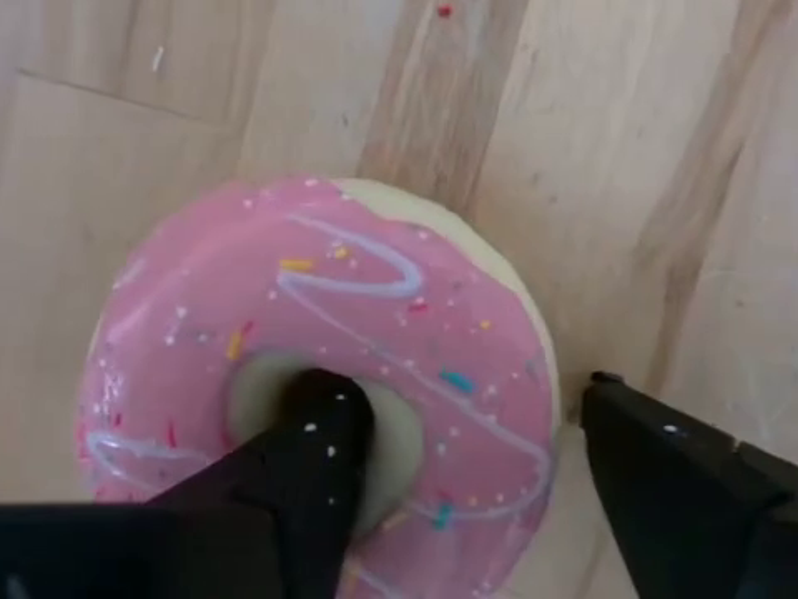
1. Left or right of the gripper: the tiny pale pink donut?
Left.
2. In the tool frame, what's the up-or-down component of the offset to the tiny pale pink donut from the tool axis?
33 mm up.
